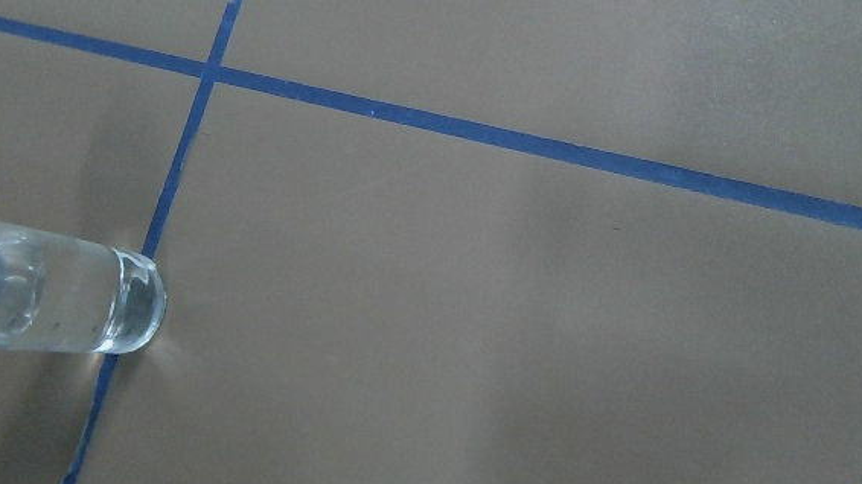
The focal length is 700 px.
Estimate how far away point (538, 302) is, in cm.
35.7
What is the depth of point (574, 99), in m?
0.37
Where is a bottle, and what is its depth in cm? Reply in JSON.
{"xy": [69, 296], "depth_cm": 34.7}
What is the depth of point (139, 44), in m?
0.45
